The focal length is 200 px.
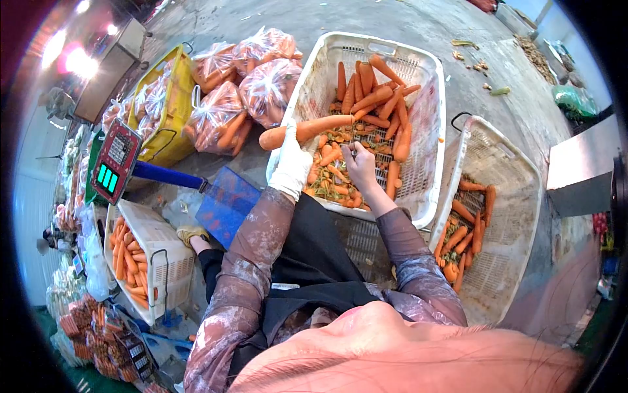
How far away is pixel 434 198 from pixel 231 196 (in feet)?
2.564

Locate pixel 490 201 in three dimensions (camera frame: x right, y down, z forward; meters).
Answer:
(0.814, -0.008, 0.708)

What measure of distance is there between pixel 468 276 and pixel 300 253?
82.8cm

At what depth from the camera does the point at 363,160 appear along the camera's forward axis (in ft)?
1.439

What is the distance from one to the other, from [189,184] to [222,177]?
16.3 cm

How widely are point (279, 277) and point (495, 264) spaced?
33.40 inches

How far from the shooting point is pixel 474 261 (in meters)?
0.707

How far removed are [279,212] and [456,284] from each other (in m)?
0.863

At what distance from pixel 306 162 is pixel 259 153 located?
604 millimetres

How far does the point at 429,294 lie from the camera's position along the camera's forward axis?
0.254 meters

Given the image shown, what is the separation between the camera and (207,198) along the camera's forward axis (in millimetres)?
846

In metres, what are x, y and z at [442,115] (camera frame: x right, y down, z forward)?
(0.377, -0.271, 0.495)

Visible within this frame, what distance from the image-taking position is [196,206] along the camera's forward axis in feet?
3.107

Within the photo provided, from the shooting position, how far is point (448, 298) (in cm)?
22.9

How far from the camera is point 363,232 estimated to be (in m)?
0.836

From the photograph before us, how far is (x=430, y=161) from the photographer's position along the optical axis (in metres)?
0.532

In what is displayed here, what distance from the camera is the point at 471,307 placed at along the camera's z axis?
0.581 metres

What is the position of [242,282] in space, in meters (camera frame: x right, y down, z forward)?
(-0.125, 0.127, 0.288)
